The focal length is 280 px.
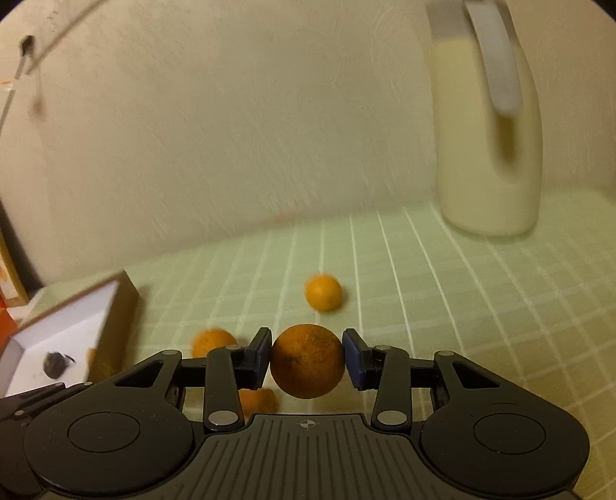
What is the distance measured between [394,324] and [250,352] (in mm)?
153

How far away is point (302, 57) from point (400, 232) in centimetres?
25.6

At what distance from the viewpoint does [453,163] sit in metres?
0.262

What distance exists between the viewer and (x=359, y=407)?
173 millimetres

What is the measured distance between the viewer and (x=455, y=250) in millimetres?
278

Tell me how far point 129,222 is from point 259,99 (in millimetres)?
321

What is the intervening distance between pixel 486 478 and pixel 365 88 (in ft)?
1.276

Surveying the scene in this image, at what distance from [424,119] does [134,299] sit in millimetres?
465

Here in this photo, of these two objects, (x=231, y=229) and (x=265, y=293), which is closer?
(x=265, y=293)

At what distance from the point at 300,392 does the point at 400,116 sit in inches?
13.89

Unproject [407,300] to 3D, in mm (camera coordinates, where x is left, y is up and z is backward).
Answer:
(-89, -31, -242)

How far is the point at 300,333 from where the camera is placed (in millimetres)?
126

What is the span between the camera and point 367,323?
23.3 centimetres

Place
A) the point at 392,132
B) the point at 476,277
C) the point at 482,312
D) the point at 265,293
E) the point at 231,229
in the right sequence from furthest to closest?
the point at 231,229 > the point at 392,132 > the point at 265,293 > the point at 476,277 > the point at 482,312

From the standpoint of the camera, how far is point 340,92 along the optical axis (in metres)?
0.321

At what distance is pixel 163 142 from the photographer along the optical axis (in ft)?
1.209

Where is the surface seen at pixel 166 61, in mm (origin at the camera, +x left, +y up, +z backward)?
(200, 290, -296)

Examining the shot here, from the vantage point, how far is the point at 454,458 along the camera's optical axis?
0.041m

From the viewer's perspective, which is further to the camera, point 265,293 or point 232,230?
point 232,230

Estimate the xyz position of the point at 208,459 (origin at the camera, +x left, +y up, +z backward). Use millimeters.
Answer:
(19, -37, -43)

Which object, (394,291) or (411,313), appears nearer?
(411,313)

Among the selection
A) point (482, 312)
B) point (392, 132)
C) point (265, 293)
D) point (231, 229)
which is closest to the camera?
point (482, 312)

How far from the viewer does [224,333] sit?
22.0 cm
